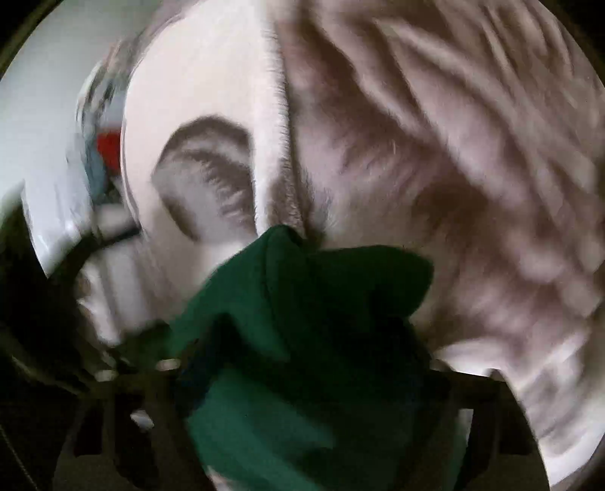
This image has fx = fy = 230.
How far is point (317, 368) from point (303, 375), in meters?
0.006 meters
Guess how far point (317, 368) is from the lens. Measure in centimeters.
8.1 centimeters
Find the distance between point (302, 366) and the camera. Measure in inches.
3.2 inches
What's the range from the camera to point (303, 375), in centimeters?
8.0 centimeters
